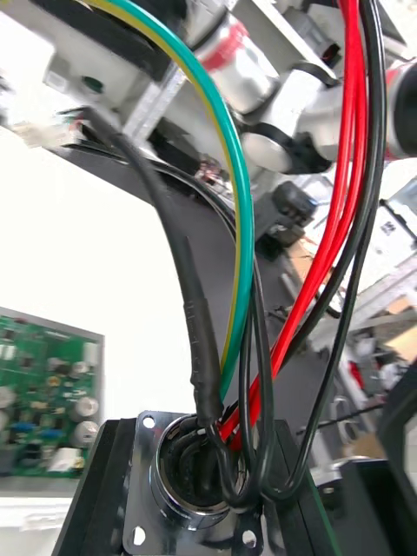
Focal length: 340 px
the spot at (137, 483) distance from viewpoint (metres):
0.09
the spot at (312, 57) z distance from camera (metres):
2.26
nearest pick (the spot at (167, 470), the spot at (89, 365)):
spot at (167, 470)
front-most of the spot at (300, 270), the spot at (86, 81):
spot at (86, 81)
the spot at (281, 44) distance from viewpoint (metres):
2.51
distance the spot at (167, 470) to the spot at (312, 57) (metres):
2.75
